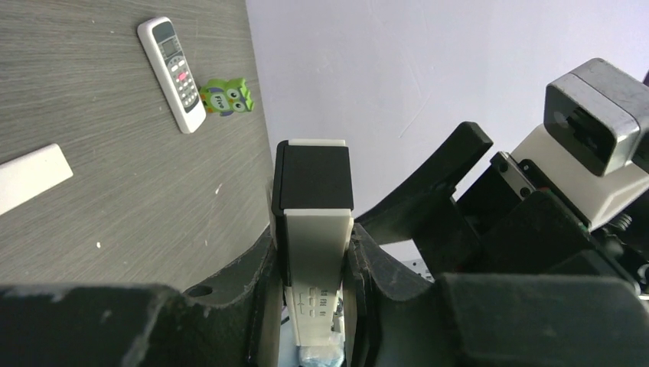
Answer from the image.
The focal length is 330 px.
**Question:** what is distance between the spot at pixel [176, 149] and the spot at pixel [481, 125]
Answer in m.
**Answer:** I get 0.646 m.

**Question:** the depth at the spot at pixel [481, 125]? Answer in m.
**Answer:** Maybe 0.750 m.

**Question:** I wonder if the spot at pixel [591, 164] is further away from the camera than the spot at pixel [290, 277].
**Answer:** yep

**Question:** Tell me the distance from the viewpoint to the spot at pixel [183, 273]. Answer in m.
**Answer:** It's roughly 0.415 m from the lens.

